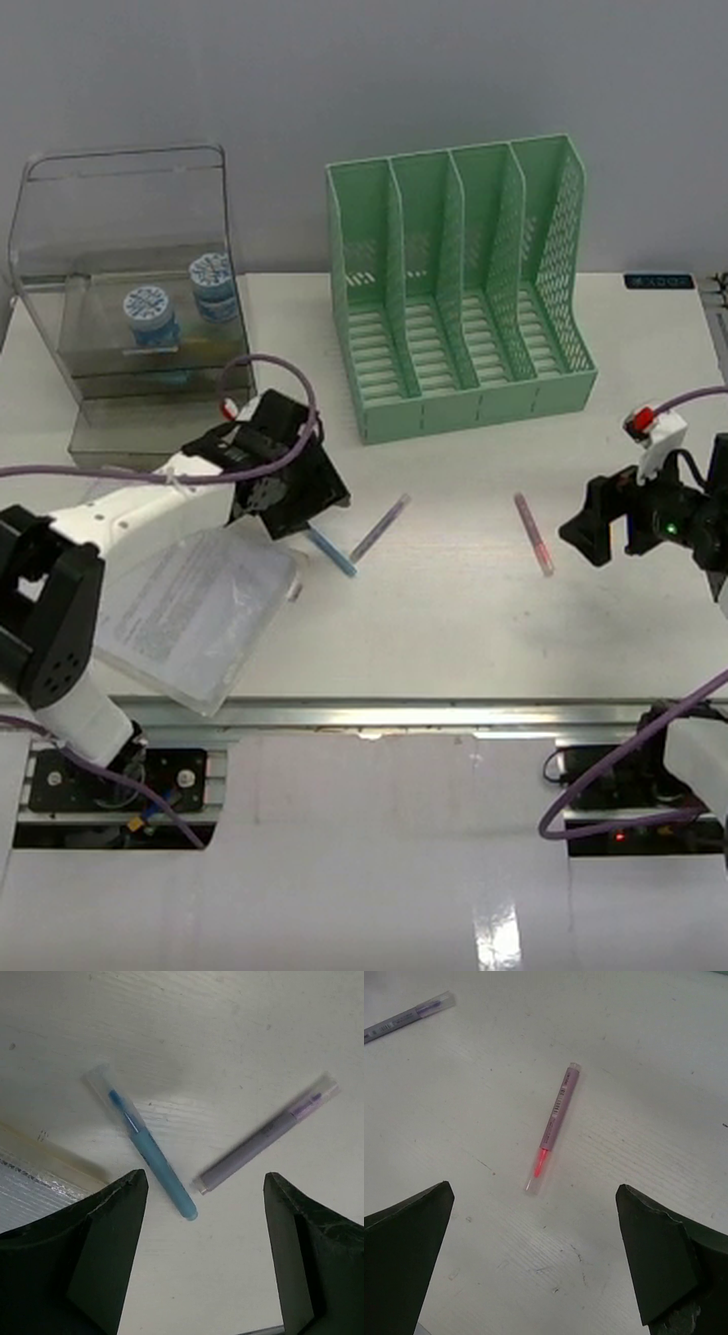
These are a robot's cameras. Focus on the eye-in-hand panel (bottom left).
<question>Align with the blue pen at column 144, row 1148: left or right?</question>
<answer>Left.</answer>
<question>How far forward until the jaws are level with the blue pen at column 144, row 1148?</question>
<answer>3.2 centimetres.</answer>
